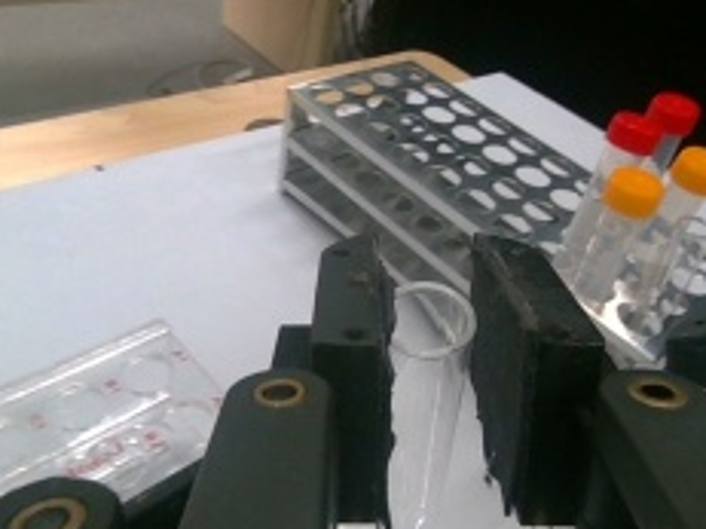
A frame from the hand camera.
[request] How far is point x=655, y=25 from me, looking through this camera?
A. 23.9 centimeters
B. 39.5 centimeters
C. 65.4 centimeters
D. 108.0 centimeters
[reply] D
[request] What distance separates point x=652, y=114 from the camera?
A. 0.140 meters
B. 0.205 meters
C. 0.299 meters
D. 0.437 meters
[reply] C
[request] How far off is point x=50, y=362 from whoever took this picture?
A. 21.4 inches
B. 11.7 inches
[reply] B
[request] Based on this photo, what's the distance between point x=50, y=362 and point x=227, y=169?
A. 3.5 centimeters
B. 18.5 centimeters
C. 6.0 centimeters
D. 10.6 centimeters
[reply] B
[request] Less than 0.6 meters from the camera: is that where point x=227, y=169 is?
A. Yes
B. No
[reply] A
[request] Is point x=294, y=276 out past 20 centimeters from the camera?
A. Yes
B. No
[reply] A
